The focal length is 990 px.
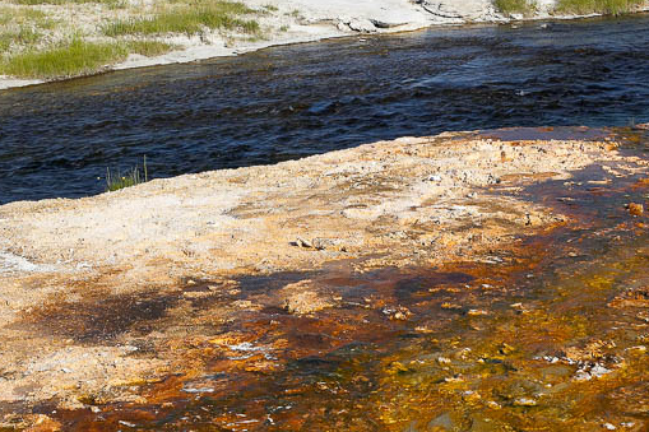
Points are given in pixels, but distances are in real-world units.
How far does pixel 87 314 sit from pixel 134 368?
4.22 feet

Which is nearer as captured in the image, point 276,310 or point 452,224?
point 276,310

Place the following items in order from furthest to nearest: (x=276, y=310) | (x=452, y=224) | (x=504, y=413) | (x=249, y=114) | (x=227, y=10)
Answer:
(x=227, y=10) → (x=249, y=114) → (x=452, y=224) → (x=276, y=310) → (x=504, y=413)

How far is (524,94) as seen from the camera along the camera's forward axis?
18891 mm

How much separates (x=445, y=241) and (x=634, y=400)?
11.6 feet

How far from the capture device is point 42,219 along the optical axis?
36.8ft

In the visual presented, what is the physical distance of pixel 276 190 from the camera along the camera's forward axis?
12.2 metres

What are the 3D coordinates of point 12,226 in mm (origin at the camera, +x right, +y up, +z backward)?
(-3368, -103, -11018)

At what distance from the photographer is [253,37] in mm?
25212

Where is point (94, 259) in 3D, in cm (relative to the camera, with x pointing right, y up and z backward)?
(-220, -41, -974)

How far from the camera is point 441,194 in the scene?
450 inches

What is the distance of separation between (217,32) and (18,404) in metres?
19.4

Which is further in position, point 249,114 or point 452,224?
point 249,114

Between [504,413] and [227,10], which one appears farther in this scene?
[227,10]

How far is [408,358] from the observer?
24.0 feet

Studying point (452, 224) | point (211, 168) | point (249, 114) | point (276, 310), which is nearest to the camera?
point (276, 310)

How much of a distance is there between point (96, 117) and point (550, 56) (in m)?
10.2

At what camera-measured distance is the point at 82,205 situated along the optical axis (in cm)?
1175

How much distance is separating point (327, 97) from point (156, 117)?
3.38m

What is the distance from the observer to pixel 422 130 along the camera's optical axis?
17.0m

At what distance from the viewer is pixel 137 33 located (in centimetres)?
2466

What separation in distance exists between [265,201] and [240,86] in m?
9.84

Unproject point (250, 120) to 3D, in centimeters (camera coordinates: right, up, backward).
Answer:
(-135, 176, -1825)
